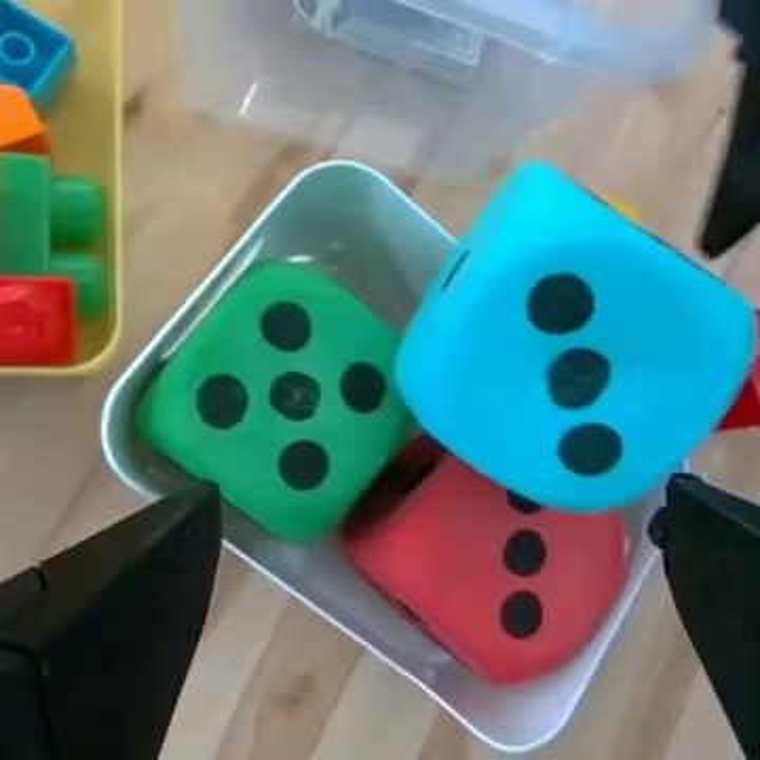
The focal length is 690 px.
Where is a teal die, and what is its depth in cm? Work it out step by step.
Pixel: (573, 368)
Edge pixels: (492, 478), (655, 236)
Span in the image = √((655 - 492)² + (478 - 236)²) = 292 px
True span ≈ 7.9 cm
Distance = focal length × true span / span in the image = 690 × 7.9 / 292 = 18.7 cm
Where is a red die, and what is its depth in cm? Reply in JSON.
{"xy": [509, 558], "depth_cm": 24.5}
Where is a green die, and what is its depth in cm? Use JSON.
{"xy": [277, 402], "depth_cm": 22.8}
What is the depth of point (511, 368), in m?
0.186
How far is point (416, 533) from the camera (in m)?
0.241
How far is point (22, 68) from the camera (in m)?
0.274
